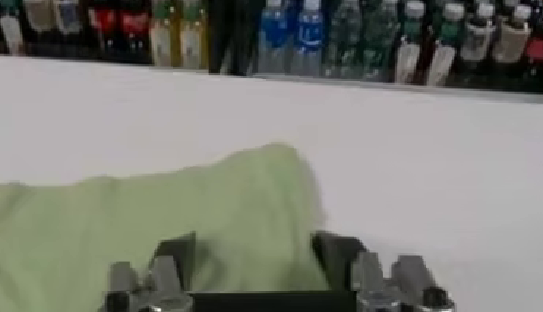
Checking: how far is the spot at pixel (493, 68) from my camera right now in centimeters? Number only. 109
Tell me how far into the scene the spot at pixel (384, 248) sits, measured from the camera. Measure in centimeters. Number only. 24
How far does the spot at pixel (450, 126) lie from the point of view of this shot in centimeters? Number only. 32
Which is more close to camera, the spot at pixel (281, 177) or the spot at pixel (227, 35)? spot at pixel (281, 177)
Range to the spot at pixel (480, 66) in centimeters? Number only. 110
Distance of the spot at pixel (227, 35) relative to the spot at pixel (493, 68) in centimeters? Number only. 59
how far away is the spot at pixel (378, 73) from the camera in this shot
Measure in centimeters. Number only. 112
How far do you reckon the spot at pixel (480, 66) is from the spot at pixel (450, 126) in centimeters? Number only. 87
